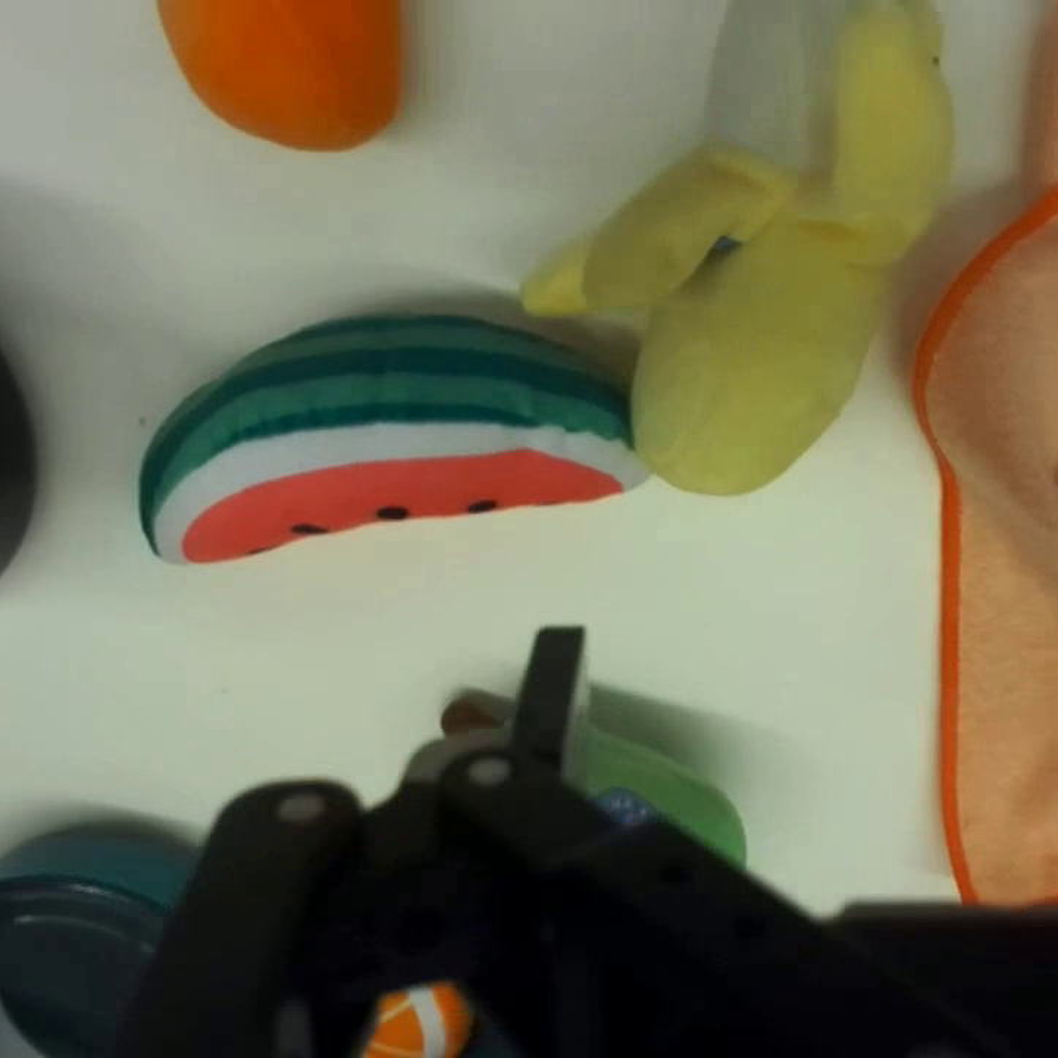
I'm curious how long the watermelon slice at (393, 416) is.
It's 12.0 cm long.

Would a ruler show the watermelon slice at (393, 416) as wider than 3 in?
No.

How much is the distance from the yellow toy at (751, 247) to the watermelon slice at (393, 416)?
Best guess: 9.1 cm.

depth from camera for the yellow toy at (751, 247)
I'd say 23.7 cm.

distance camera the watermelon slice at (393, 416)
Depth: 25.1 cm.

